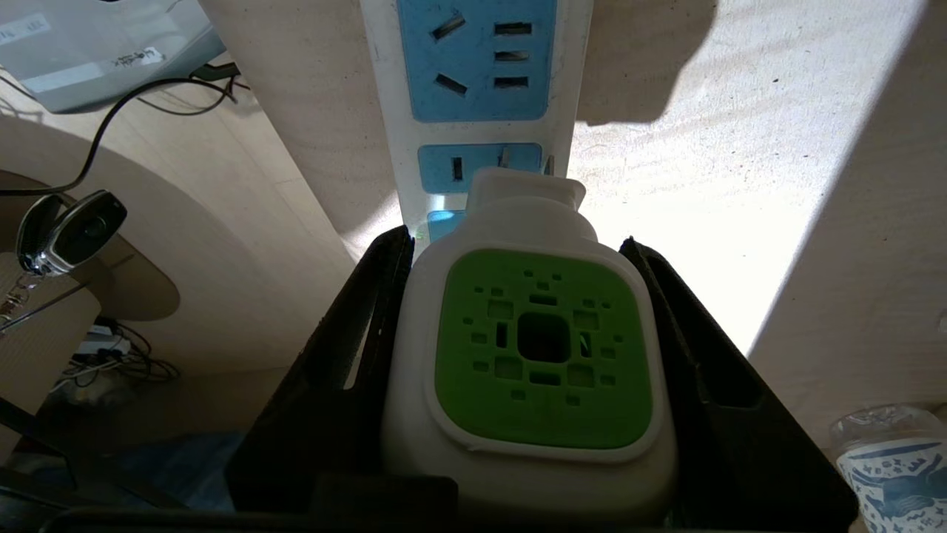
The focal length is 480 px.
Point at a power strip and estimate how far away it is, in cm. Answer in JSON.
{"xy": [481, 74], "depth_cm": 12.5}
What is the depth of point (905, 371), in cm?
31.5
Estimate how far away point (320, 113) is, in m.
0.169
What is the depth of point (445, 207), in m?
0.154
